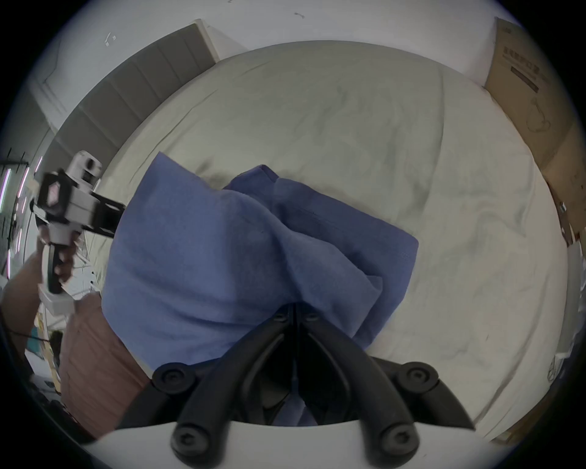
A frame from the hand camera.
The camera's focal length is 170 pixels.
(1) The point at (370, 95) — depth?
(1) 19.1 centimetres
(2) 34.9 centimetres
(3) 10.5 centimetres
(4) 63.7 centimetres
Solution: (1) 19.1 centimetres
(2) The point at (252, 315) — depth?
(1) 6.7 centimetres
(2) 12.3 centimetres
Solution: (2) 12.3 centimetres
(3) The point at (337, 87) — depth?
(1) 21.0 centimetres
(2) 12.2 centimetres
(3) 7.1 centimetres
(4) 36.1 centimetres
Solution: (1) 21.0 centimetres
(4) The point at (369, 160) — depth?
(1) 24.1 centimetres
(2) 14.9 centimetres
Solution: (2) 14.9 centimetres
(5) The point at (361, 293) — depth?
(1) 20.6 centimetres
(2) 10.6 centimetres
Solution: (2) 10.6 centimetres
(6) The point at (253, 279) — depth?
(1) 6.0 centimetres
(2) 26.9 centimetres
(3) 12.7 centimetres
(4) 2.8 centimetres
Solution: (3) 12.7 centimetres
